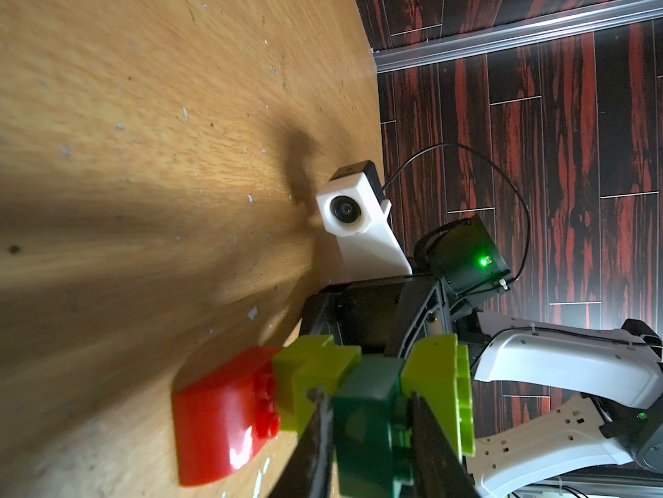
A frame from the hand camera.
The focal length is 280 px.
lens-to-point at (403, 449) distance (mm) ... 86
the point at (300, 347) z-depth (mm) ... 140
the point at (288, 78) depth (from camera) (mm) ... 212
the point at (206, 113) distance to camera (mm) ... 133
